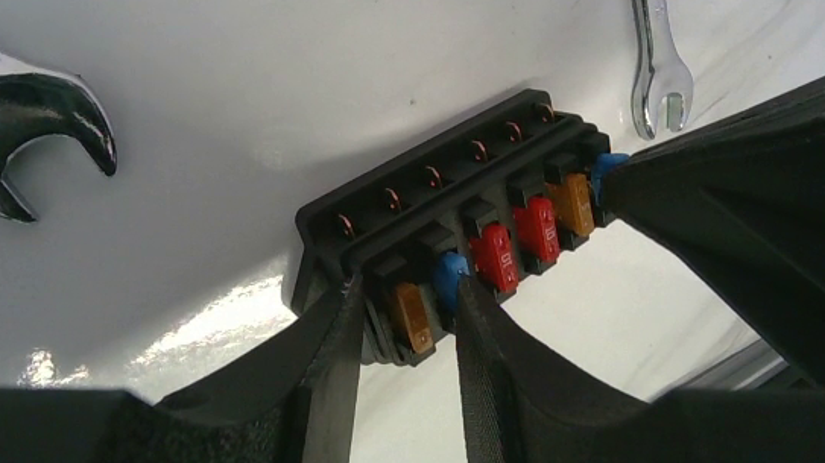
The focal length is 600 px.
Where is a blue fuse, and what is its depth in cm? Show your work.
Position in the image: (450, 267)
Opposite edges: (440, 299), (459, 254)
Size in the image = sqrt((459 - 440)**2 + (299 - 254)**2) = 49 px
Real size ~ 1.2 cm
Distance = focal length * real size / size in the image = 600 * 1.2 / 49 = 14.7 cm
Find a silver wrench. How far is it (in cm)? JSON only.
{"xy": [663, 78], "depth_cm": 23.8}
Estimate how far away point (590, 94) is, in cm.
22.1
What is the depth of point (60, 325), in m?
0.135
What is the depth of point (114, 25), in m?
0.128
